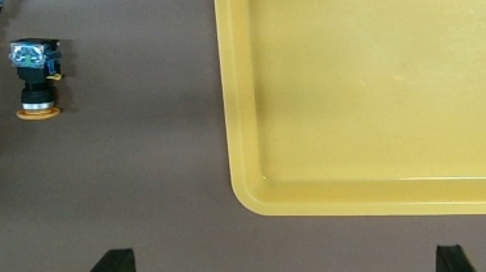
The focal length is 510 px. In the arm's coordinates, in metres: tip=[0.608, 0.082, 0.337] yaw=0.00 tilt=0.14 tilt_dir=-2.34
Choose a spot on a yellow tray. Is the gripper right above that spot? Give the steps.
Yellow tray: at (403, 74)
Where the gripper would land: (340, 56)
Offset right in the picture: about 0.061 m
Offset up in the picture: about -0.018 m
Picture right, in the arm's axes = (cos(yaw), sin(yaw)) = (cos(0.00), sin(0.00)) = (1.000, 0.000)
Picture up, in the arm's axes = (-sin(yaw), cos(yaw)) = (0.000, 1.000)
Move = offset right * picture right + offset up * picture up = 0.061 * (1.000, 0.000) + (-0.018) * (0.000, 1.000) = (0.061, -0.018) m
Goal = tip + move = (0.608, 0.082) + (0.061, -0.018) = (0.669, 0.064) m
Distance to move = sqrt(0.061^2 + (-0.018)^2) = 0.064 m
Lined up (within 0.02 m)? 0.064 >= 0.02, so no
